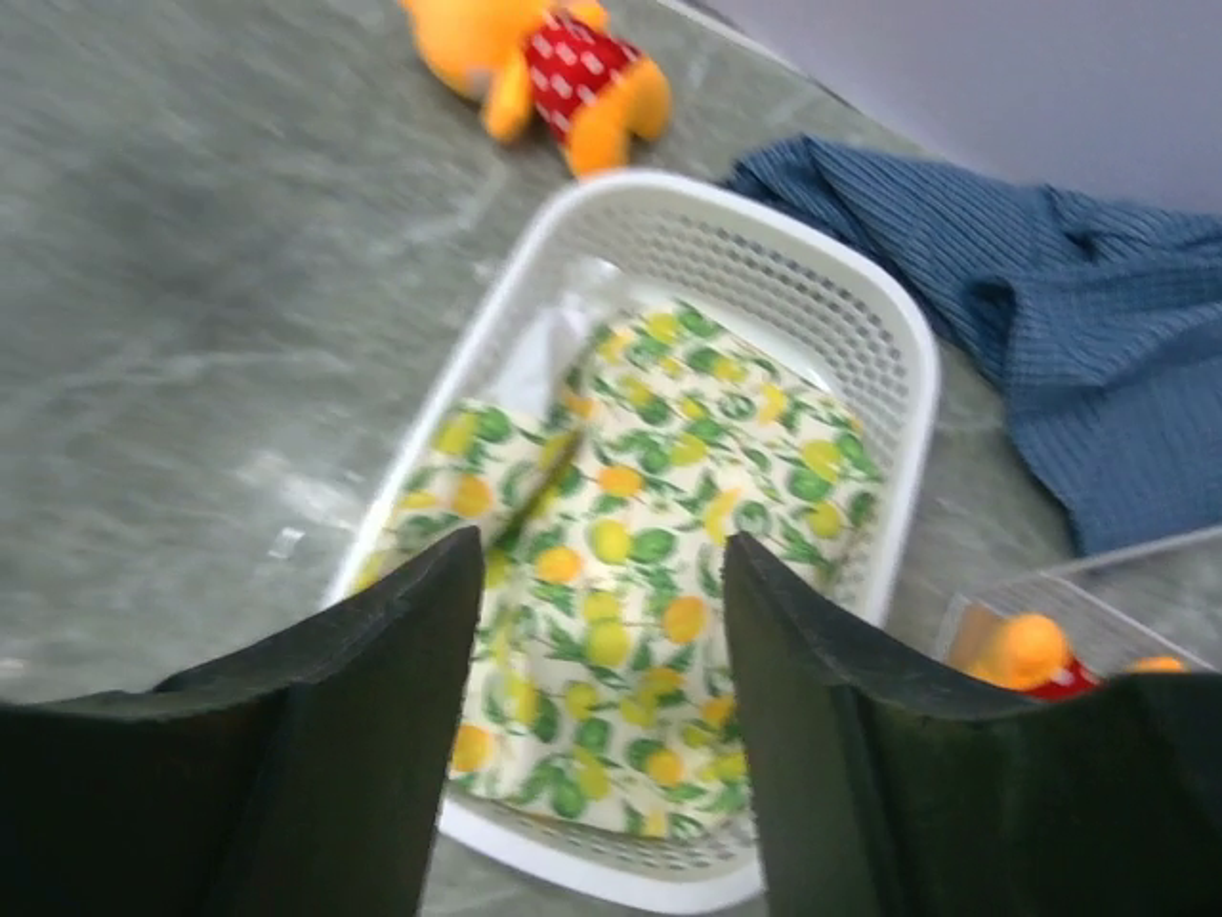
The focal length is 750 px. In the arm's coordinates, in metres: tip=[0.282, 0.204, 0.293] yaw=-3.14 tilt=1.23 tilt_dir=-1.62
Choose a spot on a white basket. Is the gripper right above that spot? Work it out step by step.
White basket: pixel (804, 297)
Spot straight below the gripper: (551, 648)
Gap right in the picture ≈ 0.146 m
Gap up in the picture ≈ 0.213 m
Picture right, in the arm's axes = (cos(yaw), sin(yaw)) = (cos(-3.14), sin(-3.14)) = (-1.000, -0.002)
Picture up, in the arm's axes = (-sin(yaw), cos(yaw)) = (0.002, -1.000)
Move = gap right × picture right + gap up × picture up = 0.146 × (-1.000, -0.002) + 0.213 × (0.002, -1.000) = (-0.146, -0.213) m
New position = tip + move = (0.282, 0.204) + (-0.146, -0.213) = (0.136, -0.009) m
Distance to move = √((-0.146)² + (-0.213)²) = 0.258 m
Lined up (within 0.02 m)? 0.258 ≥ 0.02, so no
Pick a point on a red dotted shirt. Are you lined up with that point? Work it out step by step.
Red dotted shirt: pixel (575, 58)
Spot straight below the gripper: (551, 648)
Gap right in the picture ≈ 0.001 m
Gap up in the picture ≈ 0.364 m
Picture right, in the arm's axes = (cos(yaw), sin(yaw)) = (cos(-3.14), sin(-3.14)) = (-1.000, -0.002)
Picture up, in the arm's axes = (-sin(yaw), cos(yaw)) = (0.002, -1.000)
Move = gap right × picture right + gap up × picture up = 0.001 × (-1.000, -0.002) + 0.364 × (0.002, -1.000) = (0.000, -0.364) m
New position = tip + move = (0.282, 0.204) + (0.000, -0.364) = (0.282, -0.160) m
Distance to move = √(0.000² + (-0.364)²) = 0.364 m
Lined up (within 0.02 m)? 0.364 ≥ 0.02, so no
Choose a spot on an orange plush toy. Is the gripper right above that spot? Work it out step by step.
Orange plush toy: pixel (524, 58)
Spot straight below the gripper: (551, 648)
Gap right in the picture ≈ -0.032 m
Gap up in the picture ≈ 0.376 m
Picture right, in the arm's axes = (cos(yaw), sin(yaw)) = (cos(-3.14), sin(-3.14)) = (-1.000, -0.002)
Picture up, in the arm's axes = (-sin(yaw), cos(yaw)) = (0.002, -1.000)
Move = gap right × picture right + gap up × picture up = -0.032 × (-1.000, -0.002) + 0.376 × (0.002, -1.000) = (0.033, -0.376) m
New position = tip + move = (0.282, 0.204) + (0.033, -0.376) = (0.315, -0.172) m
Distance to move = √(0.033² + (-0.376)²) = 0.377 m
Lined up (within 0.02 m)? 0.377 ≥ 0.02, so no
